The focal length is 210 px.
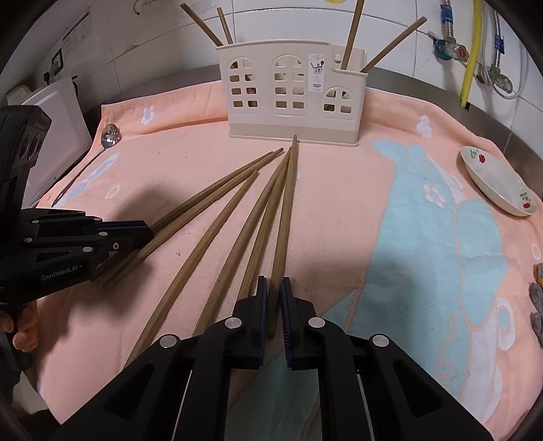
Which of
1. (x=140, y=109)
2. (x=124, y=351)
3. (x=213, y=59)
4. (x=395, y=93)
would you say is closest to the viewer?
(x=124, y=351)

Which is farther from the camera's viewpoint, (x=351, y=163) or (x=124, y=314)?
(x=351, y=163)

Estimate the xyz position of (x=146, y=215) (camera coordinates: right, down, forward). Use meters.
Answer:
(-0.125, -0.016, 0.182)

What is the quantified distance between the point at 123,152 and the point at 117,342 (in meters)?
0.36

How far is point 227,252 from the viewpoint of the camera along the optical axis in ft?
0.49

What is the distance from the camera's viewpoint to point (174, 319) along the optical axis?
0.12 metres

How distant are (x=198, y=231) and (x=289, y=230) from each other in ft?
0.24

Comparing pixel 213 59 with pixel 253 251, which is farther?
pixel 213 59

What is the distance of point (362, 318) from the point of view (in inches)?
4.38

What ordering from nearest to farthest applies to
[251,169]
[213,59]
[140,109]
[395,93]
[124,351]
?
[124,351] → [251,169] → [395,93] → [213,59] → [140,109]

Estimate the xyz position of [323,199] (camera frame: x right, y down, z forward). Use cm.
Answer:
(4.8, -2.9, 18.4)

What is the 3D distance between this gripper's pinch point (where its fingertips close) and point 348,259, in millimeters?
58

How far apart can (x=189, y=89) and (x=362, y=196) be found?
36.1 centimetres

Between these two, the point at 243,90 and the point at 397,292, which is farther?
the point at 243,90

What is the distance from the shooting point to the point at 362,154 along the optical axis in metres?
0.24

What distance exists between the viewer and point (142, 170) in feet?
0.81

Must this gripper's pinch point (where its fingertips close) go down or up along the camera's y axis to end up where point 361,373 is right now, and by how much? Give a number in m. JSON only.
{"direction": "down", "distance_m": 0.018}

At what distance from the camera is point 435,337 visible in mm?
92

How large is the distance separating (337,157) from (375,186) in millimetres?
64

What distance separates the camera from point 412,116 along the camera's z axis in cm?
26.7

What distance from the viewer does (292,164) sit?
218 mm

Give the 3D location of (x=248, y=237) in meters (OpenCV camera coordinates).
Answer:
(-0.016, 0.005, 0.156)

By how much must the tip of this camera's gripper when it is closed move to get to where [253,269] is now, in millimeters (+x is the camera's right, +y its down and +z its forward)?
(-13, -11, 7)

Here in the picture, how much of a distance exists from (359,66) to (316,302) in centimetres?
29.5

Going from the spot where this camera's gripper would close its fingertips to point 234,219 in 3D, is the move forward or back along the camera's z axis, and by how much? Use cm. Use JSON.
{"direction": "forward", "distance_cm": 4.2}

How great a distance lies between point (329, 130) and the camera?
24.6cm

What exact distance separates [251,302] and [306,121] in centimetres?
23.7
